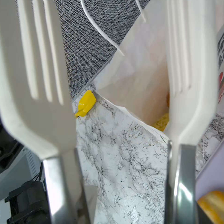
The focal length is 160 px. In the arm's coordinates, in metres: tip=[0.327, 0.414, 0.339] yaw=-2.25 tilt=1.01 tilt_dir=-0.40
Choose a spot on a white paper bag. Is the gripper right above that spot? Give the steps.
White paper bag: pixel (141, 60)
Where the gripper would land: (186, 189)
Error right in the picture ≈ -0.017 m
Error up in the picture ≈ 0.164 m
Picture right, in the arm's axes = (cos(yaw), sin(yaw)) = (cos(-2.25), sin(-2.25)) = (-0.628, -0.778)
Picture up, in the arm's axes = (-sin(yaw), cos(yaw)) = (0.778, -0.628)
Move = error right × picture right + error up × picture up = -0.017 × (-0.628, -0.778) + 0.164 × (0.778, -0.628) = (0.138, -0.090) m
Target = tip + move = (0.327, 0.414) + (0.138, -0.090) = (0.465, 0.324) m
Length of the move = √(0.138² + (-0.090)²) = 0.165 m
Lined up (within 0.02 m)? 0.165 ≥ 0.02, so no
